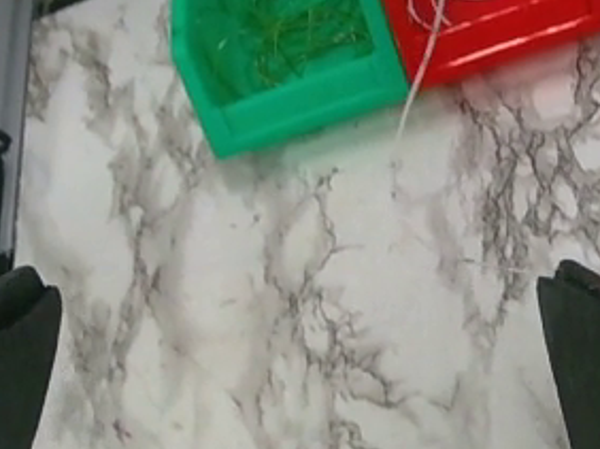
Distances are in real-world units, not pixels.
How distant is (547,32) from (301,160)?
160 millimetres

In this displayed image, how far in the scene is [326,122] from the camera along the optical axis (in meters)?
0.479

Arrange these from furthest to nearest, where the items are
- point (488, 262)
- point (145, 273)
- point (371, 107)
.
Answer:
point (145, 273) → point (371, 107) → point (488, 262)

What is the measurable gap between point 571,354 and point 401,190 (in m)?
0.341

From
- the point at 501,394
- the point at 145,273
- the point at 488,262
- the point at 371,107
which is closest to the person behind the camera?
the point at 501,394

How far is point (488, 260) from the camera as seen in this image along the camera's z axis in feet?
1.395

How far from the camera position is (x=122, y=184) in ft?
1.800

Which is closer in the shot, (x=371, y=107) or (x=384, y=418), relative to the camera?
(x=384, y=418)

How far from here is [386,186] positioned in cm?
47.1

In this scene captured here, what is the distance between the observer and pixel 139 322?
1.596 ft

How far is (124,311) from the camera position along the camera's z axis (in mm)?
494

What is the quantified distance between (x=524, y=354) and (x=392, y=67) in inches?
6.70

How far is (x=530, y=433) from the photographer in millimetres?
376

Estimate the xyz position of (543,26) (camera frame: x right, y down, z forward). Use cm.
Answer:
(13.3, -10.8, 44.3)

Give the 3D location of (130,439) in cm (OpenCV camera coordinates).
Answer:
(-8.9, 11.3, 45.1)

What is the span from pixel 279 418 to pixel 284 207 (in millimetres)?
125

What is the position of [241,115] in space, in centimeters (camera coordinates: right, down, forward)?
(-3.3, -6.3, 48.1)

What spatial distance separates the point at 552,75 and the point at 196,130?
227mm

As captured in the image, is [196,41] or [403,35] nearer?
[403,35]

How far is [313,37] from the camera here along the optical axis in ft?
1.785

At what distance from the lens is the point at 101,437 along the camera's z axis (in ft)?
1.500

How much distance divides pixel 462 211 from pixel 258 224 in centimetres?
12.0
